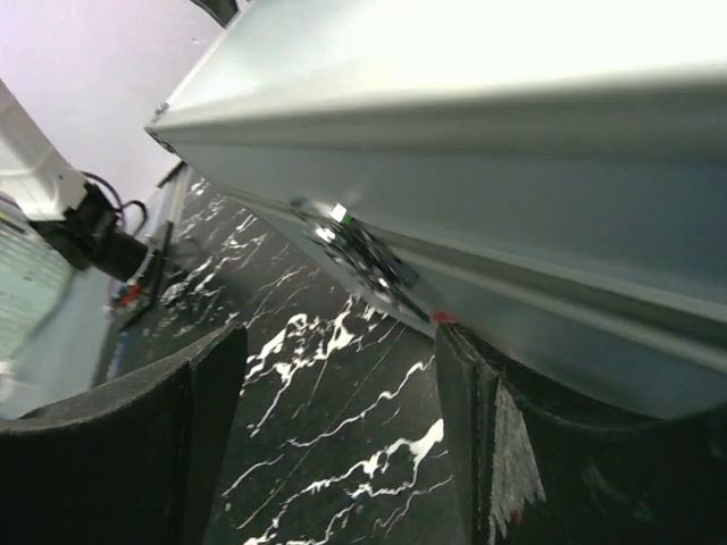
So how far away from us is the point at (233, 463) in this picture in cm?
approx. 29.3cm
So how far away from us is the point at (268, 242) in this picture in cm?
approx. 43.7cm
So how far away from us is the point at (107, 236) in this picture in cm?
approx. 56.8cm
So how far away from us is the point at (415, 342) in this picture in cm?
approx. 24.9cm
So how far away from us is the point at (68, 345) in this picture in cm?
approx. 70.9cm
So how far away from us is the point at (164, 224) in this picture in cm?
approx. 70.0cm
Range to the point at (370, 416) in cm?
approx. 24.1cm
